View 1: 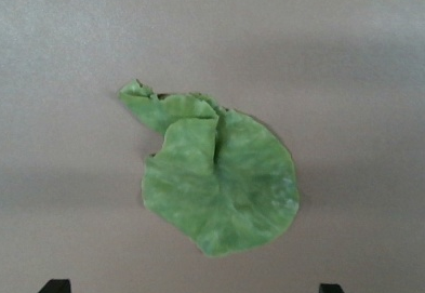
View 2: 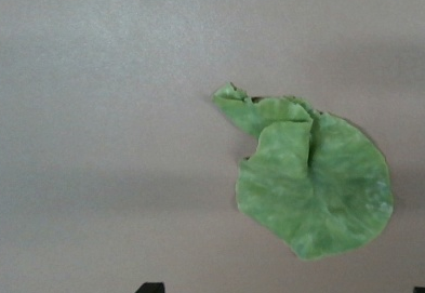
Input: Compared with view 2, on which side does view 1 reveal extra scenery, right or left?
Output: Right
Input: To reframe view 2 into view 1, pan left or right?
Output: Right
